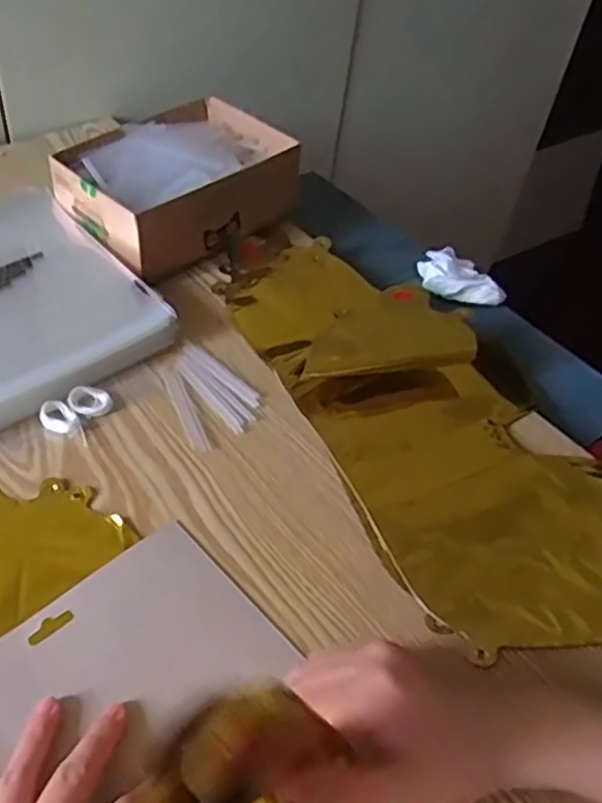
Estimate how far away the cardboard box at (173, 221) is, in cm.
64.1
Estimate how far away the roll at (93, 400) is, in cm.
51.2
